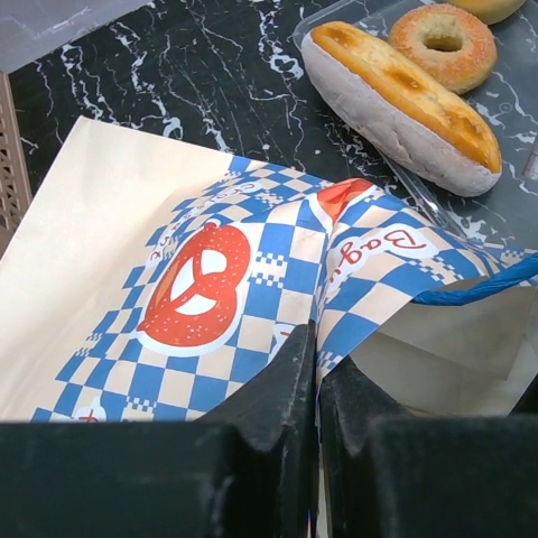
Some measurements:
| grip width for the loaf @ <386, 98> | 7.4 centimeters |
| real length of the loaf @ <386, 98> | 19.8 centimeters |
